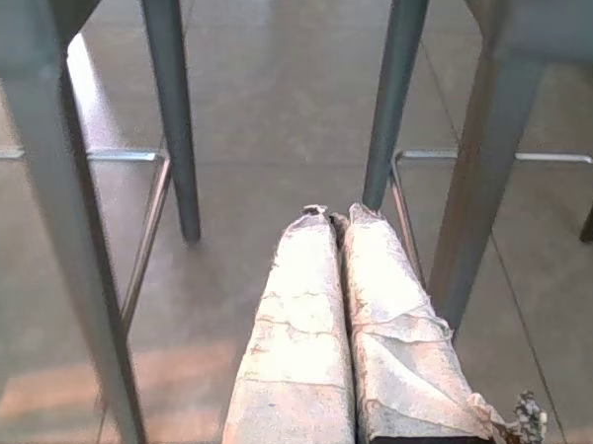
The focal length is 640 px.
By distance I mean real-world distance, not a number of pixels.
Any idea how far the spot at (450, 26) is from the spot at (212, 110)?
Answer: Approximately 0.727 m.
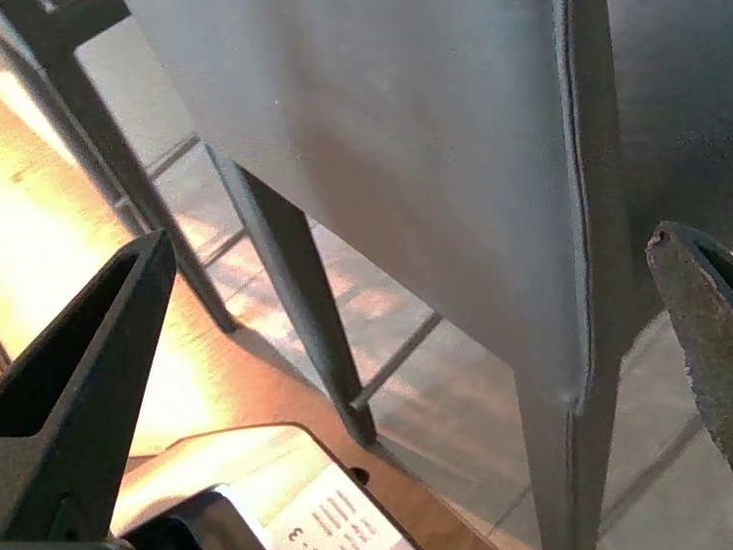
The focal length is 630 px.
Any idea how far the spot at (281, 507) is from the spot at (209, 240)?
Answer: Approximately 0.721 m.
